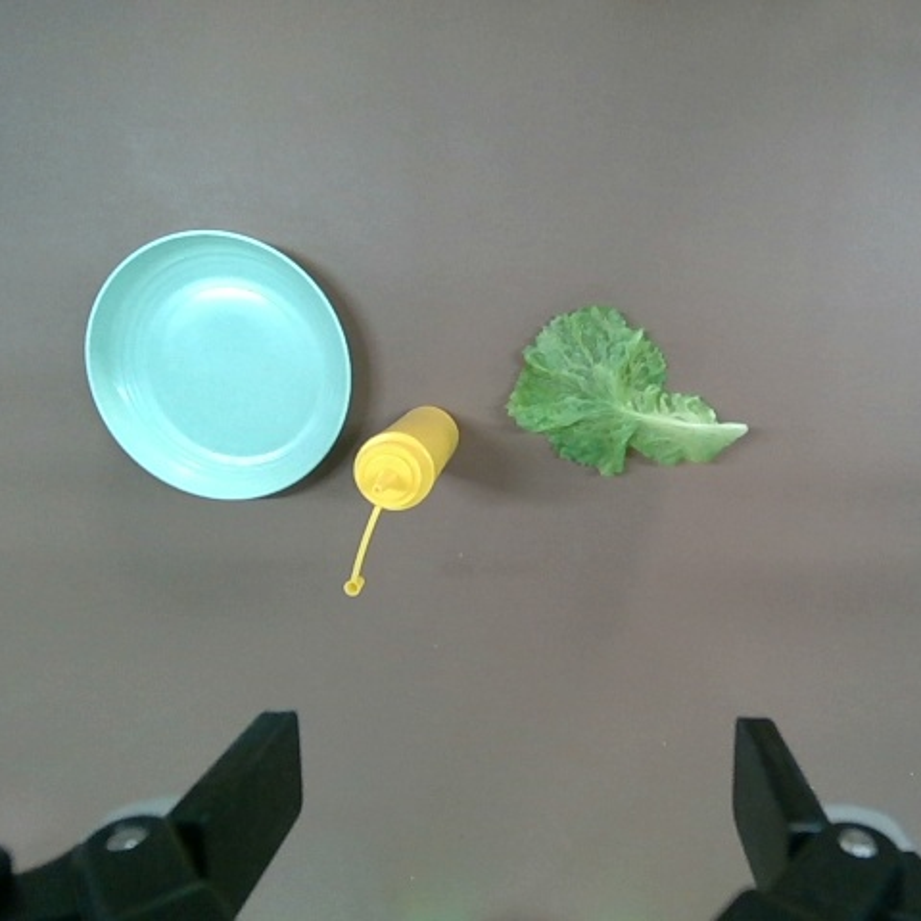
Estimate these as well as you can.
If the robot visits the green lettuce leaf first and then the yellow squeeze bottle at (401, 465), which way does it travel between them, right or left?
left

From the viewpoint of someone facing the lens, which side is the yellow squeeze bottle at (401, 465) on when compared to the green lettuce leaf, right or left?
right

